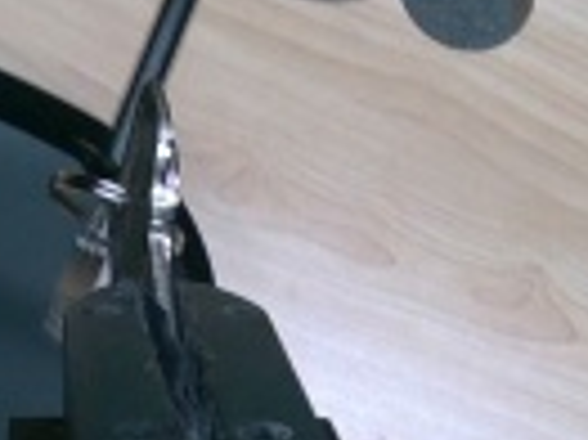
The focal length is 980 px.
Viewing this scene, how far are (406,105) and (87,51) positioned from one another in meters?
0.111

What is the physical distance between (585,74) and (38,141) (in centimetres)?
19.5

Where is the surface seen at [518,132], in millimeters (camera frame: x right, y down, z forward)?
(75, -29, 367)

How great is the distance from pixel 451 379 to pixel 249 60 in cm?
12.7

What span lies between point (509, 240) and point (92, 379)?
279mm

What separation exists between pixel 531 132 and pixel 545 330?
0.069m

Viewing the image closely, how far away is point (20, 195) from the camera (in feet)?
1.018

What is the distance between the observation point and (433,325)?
34.2 cm

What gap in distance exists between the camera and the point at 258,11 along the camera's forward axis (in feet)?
1.157

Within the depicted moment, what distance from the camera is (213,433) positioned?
86 mm

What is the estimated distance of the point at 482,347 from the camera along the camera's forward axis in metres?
0.344

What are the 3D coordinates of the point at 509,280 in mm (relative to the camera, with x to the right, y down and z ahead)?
(70, 21, 353)

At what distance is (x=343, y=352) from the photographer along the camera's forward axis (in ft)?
1.088

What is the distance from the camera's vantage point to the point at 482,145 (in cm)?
36.2

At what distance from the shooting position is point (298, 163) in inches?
13.50

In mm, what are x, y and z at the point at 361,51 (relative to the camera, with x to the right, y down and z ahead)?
(21, -58, 359)

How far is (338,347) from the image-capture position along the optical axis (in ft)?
1.087
